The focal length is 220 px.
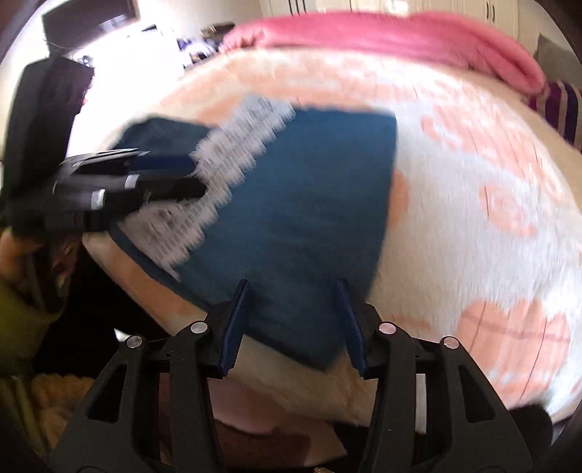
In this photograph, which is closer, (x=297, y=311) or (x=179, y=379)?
(x=179, y=379)

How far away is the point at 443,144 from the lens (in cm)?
19.3

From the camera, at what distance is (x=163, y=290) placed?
0.154m

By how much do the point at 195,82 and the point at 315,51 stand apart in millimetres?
398

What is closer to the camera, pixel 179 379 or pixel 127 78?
pixel 179 379

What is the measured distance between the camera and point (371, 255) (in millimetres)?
129

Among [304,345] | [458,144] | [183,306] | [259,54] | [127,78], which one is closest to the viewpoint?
[304,345]

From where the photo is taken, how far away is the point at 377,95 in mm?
282

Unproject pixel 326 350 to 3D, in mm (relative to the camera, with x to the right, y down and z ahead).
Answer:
(19, 63, 107)

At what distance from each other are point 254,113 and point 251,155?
6.1 cm

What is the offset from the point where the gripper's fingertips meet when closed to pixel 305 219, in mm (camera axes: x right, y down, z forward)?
(9, -45, 16)

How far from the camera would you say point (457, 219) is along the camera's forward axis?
135mm

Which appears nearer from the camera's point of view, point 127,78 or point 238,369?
point 238,369

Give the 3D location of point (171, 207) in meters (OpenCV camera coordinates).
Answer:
(-0.094, -0.020, 0.159)

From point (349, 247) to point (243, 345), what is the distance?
0.089 meters

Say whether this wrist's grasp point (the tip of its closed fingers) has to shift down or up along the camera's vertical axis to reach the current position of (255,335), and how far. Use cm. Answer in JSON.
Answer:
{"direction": "down", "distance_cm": 2.2}

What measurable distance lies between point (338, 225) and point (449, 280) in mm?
82

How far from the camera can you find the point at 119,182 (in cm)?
9.5

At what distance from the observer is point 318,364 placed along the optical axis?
107 mm

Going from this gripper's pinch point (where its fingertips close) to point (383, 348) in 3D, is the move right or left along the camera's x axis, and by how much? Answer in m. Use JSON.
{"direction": "right", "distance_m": 0.032}

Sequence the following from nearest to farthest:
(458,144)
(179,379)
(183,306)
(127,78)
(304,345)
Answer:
(179,379)
(304,345)
(183,306)
(458,144)
(127,78)

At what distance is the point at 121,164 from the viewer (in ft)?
0.462

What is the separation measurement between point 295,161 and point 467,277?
0.514 ft

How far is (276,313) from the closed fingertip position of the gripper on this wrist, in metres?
0.016

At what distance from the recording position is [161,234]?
152mm

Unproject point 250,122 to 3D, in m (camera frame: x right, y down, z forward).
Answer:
(-0.040, -0.110, 0.202)

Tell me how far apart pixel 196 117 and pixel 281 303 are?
0.337m
